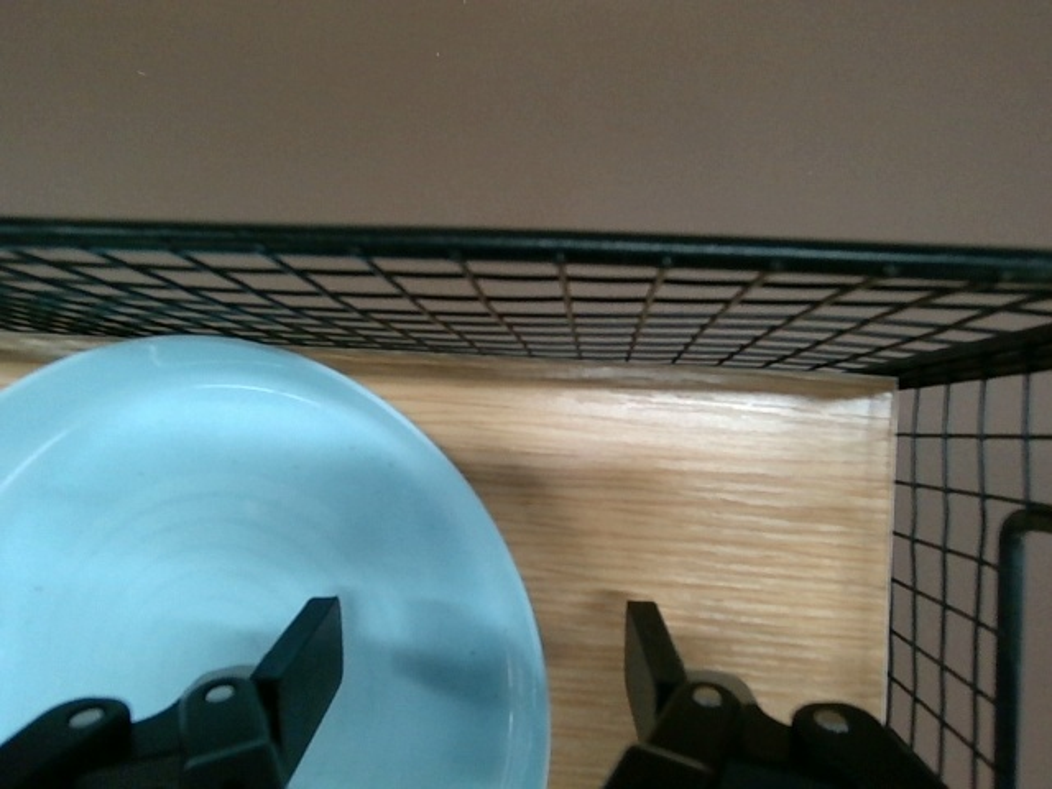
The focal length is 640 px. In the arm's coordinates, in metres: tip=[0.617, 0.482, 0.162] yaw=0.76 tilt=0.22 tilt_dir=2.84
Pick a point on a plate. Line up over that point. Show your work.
Plate: pixel (199, 485)
Where the gripper would land: (488, 628)
Error right in the picture: about -0.079 m
Error up in the picture: about 0.037 m
Picture right, in the arm's axes = (cos(yaw), sin(yaw)) = (cos(0.76), sin(0.76)) = (0.725, 0.689)
Picture up, in the arm's axes = (-sin(yaw), cos(yaw)) = (-0.689, 0.725)
Move = error right * picture right + error up * picture up = -0.079 * (0.725, 0.689) + 0.037 * (-0.689, 0.725) = (-0.083, -0.028) m
Target = tip + move = (0.617, 0.482) + (-0.083, -0.028) = (0.534, 0.454) m
Distance to move = sqrt((-0.083)^2 + (-0.028)^2) = 0.088 m
Lined up before the move (within 0.02 m)? 0.088 >= 0.02, so no
